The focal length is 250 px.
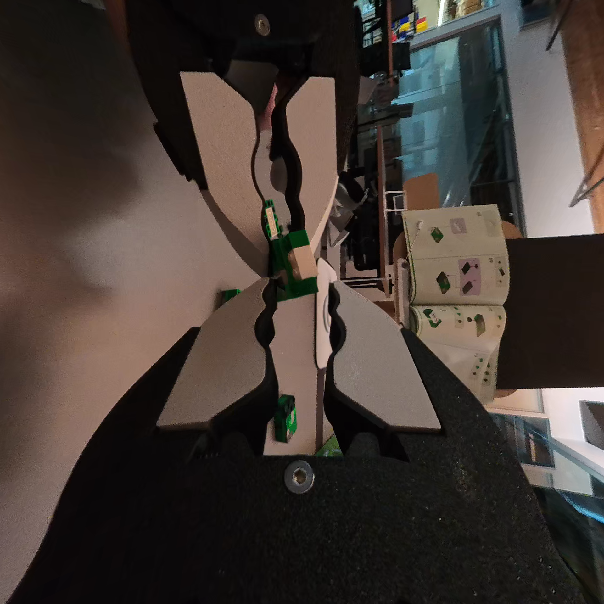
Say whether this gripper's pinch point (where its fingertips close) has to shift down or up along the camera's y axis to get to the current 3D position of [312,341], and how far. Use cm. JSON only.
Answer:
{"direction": "down", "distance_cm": 8.4}

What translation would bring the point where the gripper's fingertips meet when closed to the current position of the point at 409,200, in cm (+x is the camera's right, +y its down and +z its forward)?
(80.2, -74.6, 175.0)

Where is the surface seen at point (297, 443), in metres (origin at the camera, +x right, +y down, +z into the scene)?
(-0.007, 0.221, 0.397)

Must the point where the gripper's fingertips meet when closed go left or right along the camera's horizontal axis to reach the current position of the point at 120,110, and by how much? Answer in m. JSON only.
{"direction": "left", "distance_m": 0.111}

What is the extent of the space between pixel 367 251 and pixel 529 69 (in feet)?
14.585

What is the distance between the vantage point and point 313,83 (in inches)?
4.43

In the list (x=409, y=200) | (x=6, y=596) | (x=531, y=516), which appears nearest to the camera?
(x=531, y=516)

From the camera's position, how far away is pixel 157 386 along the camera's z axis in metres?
0.071

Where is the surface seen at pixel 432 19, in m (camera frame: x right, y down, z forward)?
(2.284, -4.933, 4.428)

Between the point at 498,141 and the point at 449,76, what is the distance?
1.523 meters

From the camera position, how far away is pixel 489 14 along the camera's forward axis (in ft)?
13.058

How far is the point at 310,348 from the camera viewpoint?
463mm

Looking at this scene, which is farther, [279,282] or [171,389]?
[279,282]

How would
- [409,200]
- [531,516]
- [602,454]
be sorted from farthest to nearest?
1. [602,454]
2. [409,200]
3. [531,516]

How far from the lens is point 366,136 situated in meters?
4.783

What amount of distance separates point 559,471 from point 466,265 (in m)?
3.959

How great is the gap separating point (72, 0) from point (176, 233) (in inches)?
4.87

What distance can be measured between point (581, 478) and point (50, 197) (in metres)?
4.282

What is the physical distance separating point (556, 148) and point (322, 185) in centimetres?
508.4

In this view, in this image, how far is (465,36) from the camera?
165.63 inches

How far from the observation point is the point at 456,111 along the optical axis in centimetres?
412.8

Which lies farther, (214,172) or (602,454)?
(602,454)

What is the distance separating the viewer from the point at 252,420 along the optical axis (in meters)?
0.070

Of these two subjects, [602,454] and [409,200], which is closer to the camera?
[409,200]

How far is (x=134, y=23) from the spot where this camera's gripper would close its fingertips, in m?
0.116

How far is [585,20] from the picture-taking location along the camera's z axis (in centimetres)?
340.5

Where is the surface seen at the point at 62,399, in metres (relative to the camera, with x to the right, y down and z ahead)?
(-0.117, 0.048, 0.124)
